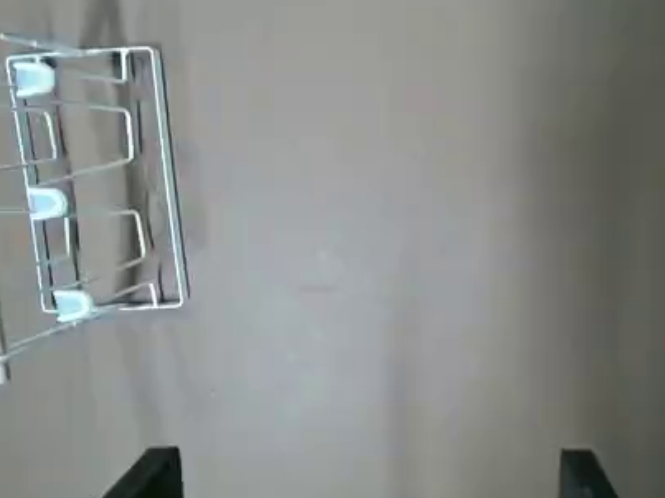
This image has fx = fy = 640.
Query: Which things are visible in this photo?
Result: A metal wire rack with pale plastic pieces, a greyish surface and two dark gripper tips are visible.
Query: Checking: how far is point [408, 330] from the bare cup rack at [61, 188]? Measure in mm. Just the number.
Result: 340
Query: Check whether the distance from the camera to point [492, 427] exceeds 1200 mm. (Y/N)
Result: N
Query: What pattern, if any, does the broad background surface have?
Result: Plain, with faint smudges
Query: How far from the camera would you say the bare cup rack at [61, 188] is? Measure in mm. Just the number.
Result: 612
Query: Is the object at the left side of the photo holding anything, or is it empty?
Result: It is empty.
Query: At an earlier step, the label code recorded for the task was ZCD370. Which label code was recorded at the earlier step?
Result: ZCD370
